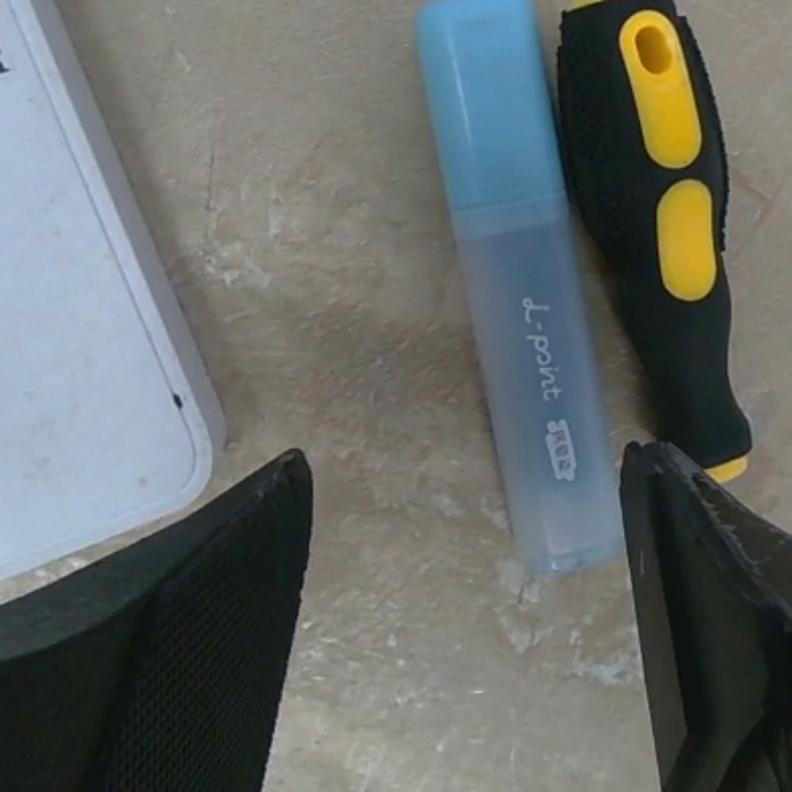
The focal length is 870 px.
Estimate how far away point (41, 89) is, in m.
0.142
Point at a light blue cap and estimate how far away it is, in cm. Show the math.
Position in the image: (481, 53)
Endpoints: (431, 107), (549, 87)
Size in the image = sqrt((549 - 431)^2 + (107 - 87)^2) = 120 px
Physical size ≈ 2.3 cm
Distance = focal length * physical size / size in the image = 870 * 2.3 / 120 = 16.7 cm
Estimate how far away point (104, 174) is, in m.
0.146
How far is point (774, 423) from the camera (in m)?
0.203
